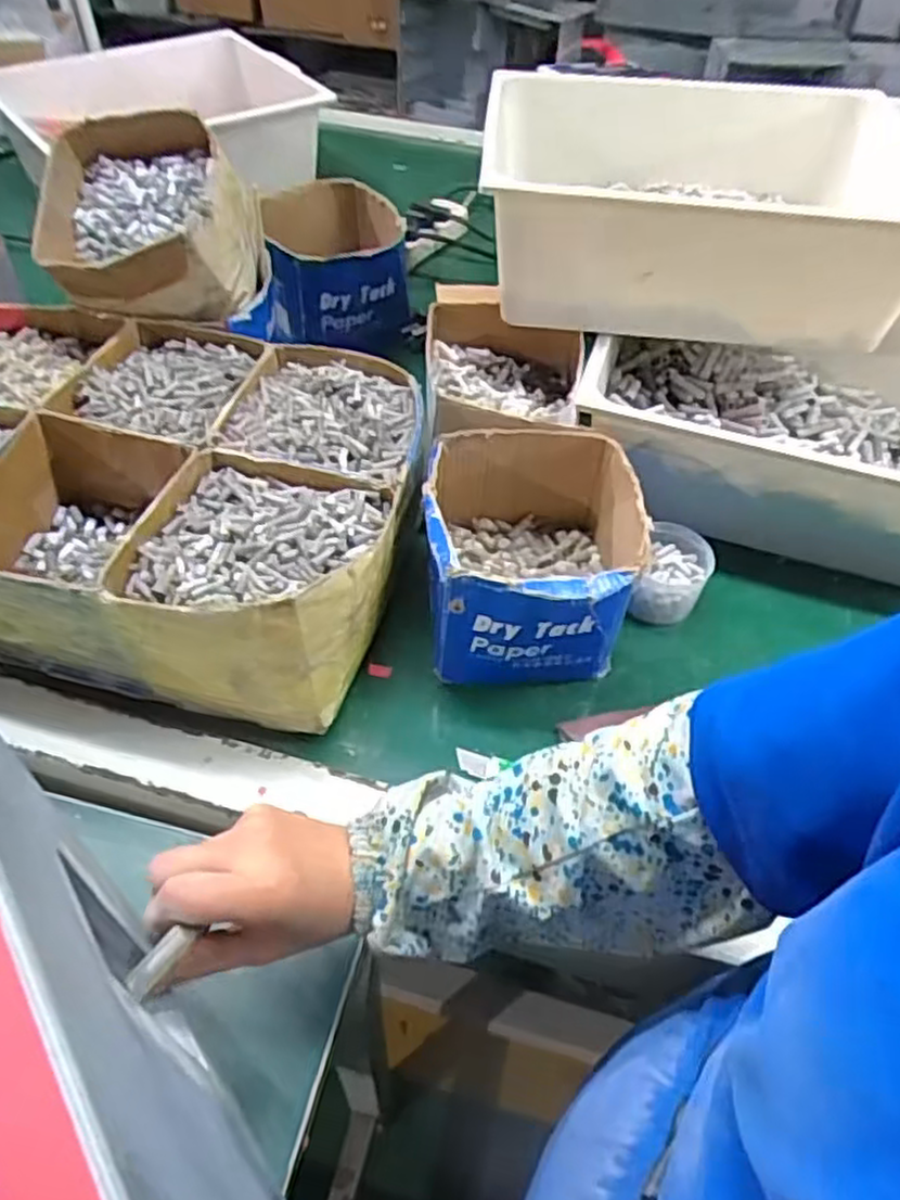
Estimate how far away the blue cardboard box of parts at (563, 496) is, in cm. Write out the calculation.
Endpoints: (535, 427), (535, 682)
Physical span ≈ 18.2 cm
Span in pixels = 682 - 427 = 255 px
Focal length ≈ 800 px
Depth = focal length × physical span / span in pixels = 800 × 18.2 / 255 = 57.1 cm
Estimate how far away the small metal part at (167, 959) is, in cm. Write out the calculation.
Endpoints: (195, 927), (132, 997)
Physical span ≈ 3.7 cm
Span in pixels = √((195 - 132)² + (997 - 927)²) = 94 px
Depth = focal length × physical span / span in pixels = 800 × 3.7 / 94 = 31.5 cm
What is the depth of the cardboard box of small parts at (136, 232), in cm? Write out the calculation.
Endpoints: (34, 221), (262, 221)
Physical span ≈ 18.6 cm
Span in pixels = 262 - 34 = 228 px
Depth = focal length × physical span / span in pixels = 800 × 18.6 / 228 = 65.3 cm
